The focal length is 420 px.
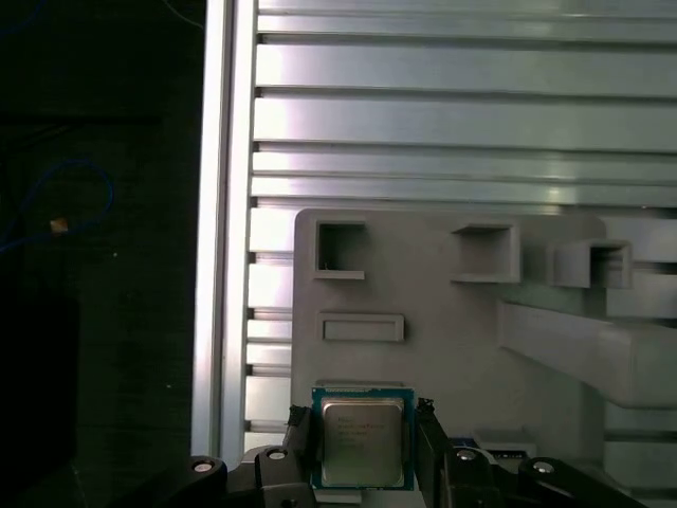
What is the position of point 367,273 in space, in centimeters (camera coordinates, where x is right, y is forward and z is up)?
(2.0, 29.0, -1.0)

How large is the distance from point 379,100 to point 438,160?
0.201 ft

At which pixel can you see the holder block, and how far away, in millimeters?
[423, 370], 288 millimeters

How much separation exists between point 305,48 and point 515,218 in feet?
0.635

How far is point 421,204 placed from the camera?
11.76 inches

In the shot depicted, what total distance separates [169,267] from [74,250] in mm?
272

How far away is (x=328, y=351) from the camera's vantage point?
0.289m

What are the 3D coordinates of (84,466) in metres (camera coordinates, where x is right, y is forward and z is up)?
(-0.695, 1.128, -0.565)

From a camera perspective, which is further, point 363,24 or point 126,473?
point 126,473

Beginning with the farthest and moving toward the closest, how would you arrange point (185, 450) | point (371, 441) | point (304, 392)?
point (185, 450) > point (304, 392) > point (371, 441)

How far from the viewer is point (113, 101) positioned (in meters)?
1.158

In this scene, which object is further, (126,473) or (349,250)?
(126,473)

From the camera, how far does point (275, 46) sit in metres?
0.302

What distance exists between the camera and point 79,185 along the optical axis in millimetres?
1153

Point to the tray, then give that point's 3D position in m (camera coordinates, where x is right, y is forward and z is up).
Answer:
(444, 339), at (0.073, 0.289, -0.055)

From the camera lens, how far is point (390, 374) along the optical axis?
0.945ft

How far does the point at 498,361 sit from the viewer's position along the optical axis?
288 mm

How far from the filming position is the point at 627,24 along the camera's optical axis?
299 millimetres

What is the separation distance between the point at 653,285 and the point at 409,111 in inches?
8.40

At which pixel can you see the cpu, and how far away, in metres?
[362, 438], 0.148 metres
